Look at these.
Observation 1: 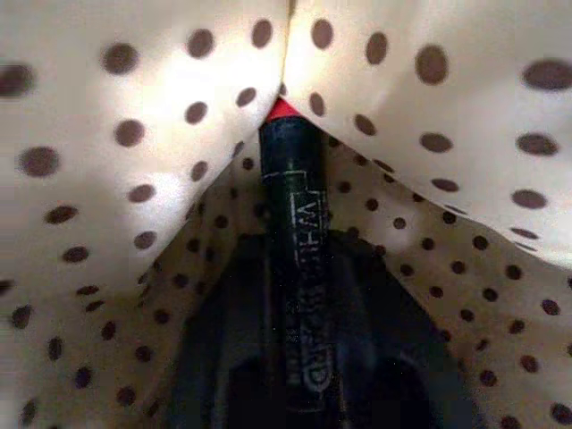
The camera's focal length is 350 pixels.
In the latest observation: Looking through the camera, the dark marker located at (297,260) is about 9.0 cm away.
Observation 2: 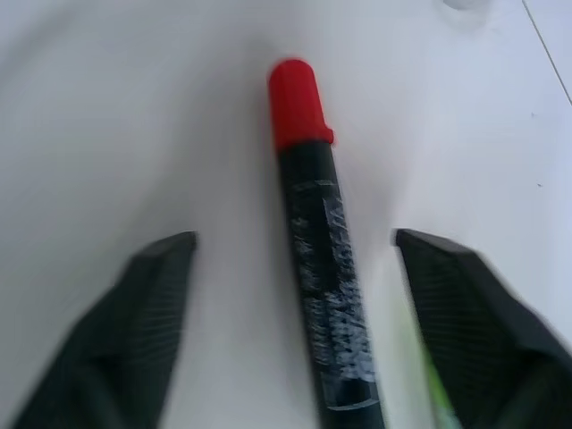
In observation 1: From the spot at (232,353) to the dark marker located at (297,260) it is 3.4 cm.
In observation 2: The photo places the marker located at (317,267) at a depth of 9.1 cm.
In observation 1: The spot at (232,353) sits 6.1 cm from the camera.
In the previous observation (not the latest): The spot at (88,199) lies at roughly 6.1 cm from the camera.
